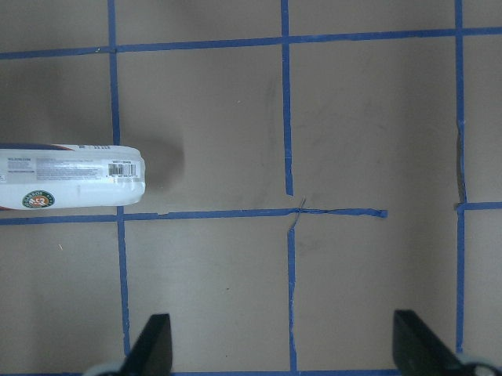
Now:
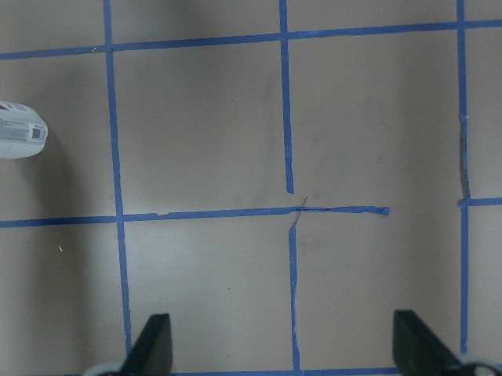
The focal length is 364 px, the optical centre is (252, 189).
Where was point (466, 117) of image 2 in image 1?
[463, 122]
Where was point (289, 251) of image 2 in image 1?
[288, 252]
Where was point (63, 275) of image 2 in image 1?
[62, 273]
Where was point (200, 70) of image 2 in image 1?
[202, 72]
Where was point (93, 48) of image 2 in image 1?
[97, 48]
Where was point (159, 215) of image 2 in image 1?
[159, 214]
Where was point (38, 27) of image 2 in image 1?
[42, 27]
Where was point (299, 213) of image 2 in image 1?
[298, 215]
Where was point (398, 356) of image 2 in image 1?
on the gripper
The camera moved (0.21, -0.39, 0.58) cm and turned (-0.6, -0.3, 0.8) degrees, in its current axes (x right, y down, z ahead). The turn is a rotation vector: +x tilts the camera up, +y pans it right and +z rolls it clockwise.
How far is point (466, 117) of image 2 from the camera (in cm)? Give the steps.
Match in image 1: (463, 122)
Lens distortion: small
Without the rotation = (463, 122) rotated by (0.6, 0.3, -0.8) degrees = (465, 115)
Disparity in y = 115 − 117 = -2 px, too small to triangulate
Estimated depth ≈ 49.1 cm
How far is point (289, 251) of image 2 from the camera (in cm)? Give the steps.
Match in image 1: (288, 252)
Lens distortion: small
Without the rotation = (288, 252) rotated by (0.6, 0.3, -0.8) degrees = (291, 248)
Disparity in y = 248 − 251 = -3 px, too small to triangulate
Estimated depth ≈ 51.3 cm
